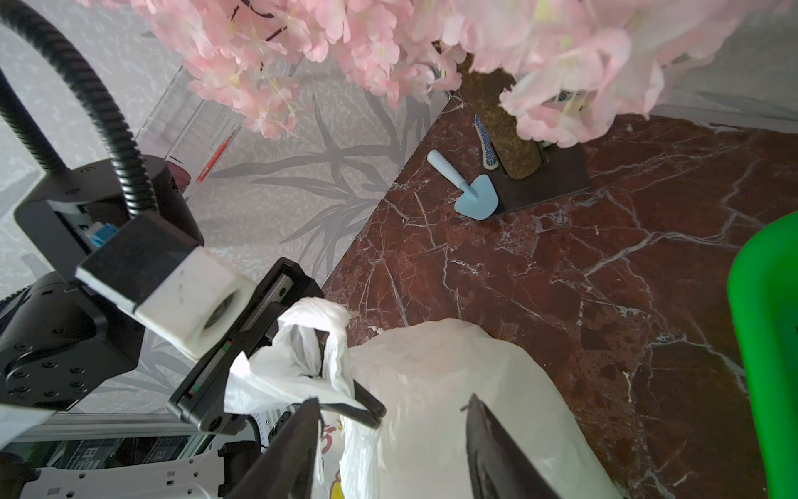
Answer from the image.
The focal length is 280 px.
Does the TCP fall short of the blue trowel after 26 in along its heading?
No.
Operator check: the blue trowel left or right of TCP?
right
